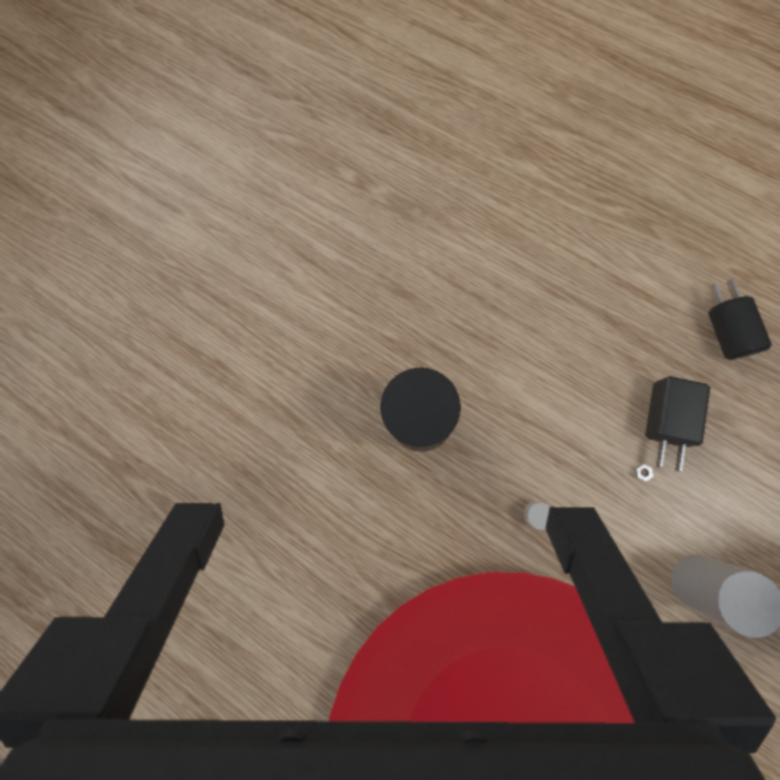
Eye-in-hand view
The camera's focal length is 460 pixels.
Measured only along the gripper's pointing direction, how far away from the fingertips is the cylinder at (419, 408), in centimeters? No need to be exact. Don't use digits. twelve centimetres
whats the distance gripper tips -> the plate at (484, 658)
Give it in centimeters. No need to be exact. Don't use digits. twenty-two centimetres
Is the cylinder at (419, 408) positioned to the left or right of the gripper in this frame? right
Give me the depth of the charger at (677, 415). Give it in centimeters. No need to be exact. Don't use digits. thirty-one centimetres
